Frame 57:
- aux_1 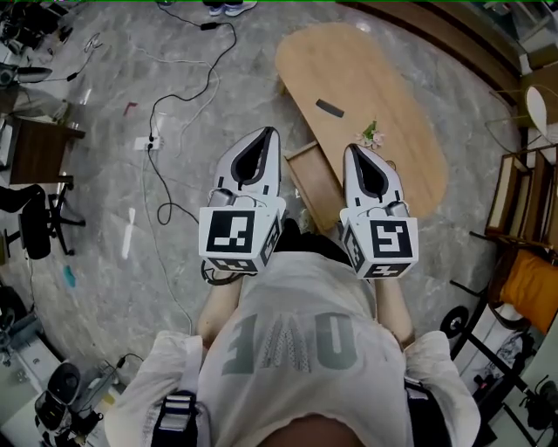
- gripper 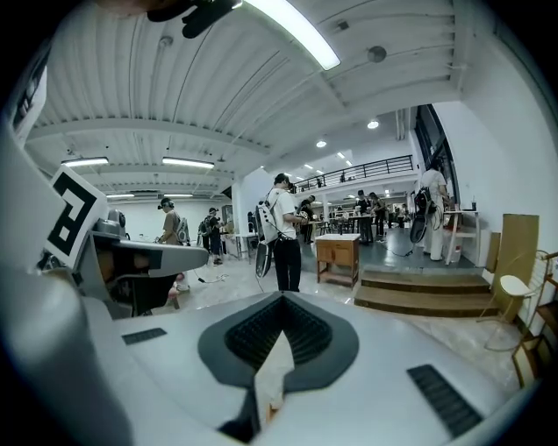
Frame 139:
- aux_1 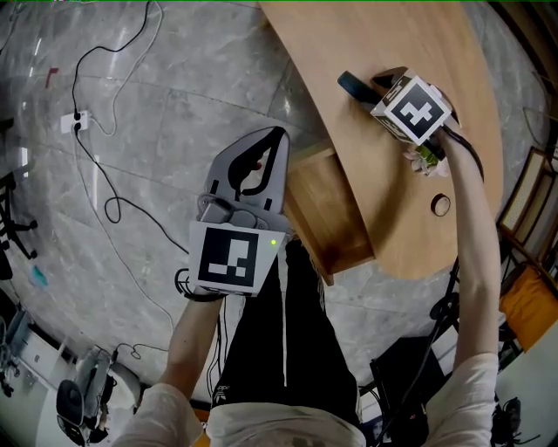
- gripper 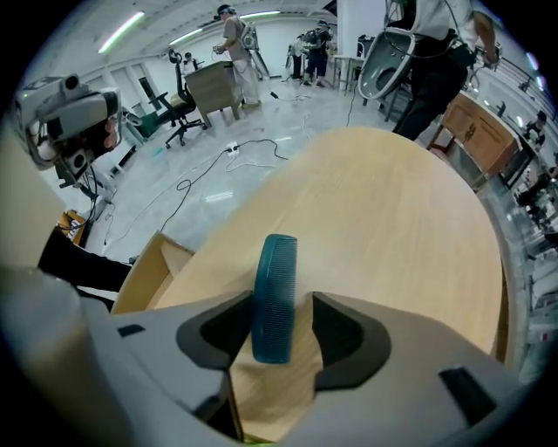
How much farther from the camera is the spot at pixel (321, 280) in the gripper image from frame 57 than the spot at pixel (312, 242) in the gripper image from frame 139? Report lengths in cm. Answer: 191
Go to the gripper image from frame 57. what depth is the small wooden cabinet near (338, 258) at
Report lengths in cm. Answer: 172
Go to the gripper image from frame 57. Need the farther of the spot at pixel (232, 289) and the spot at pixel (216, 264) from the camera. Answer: spot at pixel (216, 264)
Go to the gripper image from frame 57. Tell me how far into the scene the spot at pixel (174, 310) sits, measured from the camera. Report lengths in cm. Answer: 130
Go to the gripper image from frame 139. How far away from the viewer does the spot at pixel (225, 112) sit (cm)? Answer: 162
